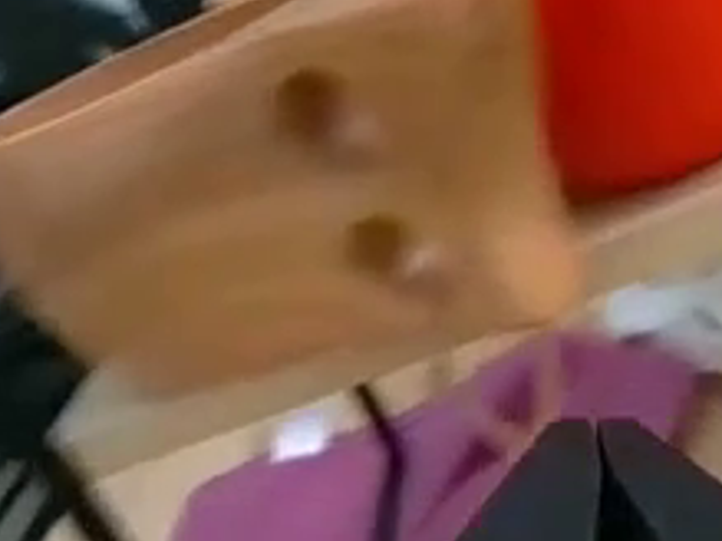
At what distance from the camera does the surface at x=529, y=364 appear?
47.5 centimeters.
At what distance from the camera does the surface at x=11, y=519 appear?
58.1 centimeters.
At what distance from the camera does the surface at x=146, y=255 appear?
20.8 centimeters.
At what distance from the camera does the surface at x=509, y=282 appear?
17.9 centimeters.
